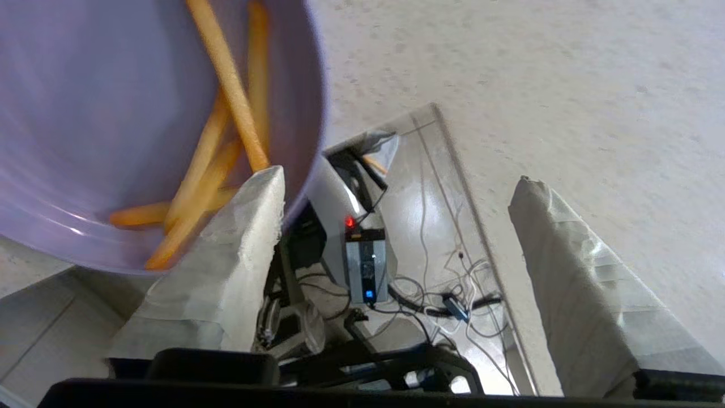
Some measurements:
How far from the camera would you say point (570,103) is?
a. 10 in
b. 7 in
c. 5 in
b.
How far from the camera would you say point (111,198) is?
a. 2 in
b. 3 in
c. 5 in
d. 8 in
d.
How far from the camera would you say point (195,173) is?
a. 7 in
b. 15 in
c. 2 in
d. 3 in
a.
How far from the camera would you say point (167,32) is?
a. 4 in
b. 9 in
c. 6 in
d. 13 in
c.
How far from the camera would you say point (102,187) is?
a. 14 in
b. 8 in
c. 5 in
b.
